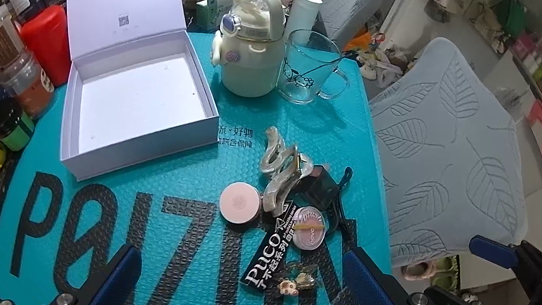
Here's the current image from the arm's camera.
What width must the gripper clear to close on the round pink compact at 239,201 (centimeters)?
About 5.1 centimeters.
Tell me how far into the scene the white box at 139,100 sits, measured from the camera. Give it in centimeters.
Close to 37.4 centimeters.
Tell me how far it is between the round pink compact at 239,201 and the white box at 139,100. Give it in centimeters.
Close to 24.4 centimeters.
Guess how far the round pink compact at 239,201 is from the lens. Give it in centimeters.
29.2 centimeters or so.
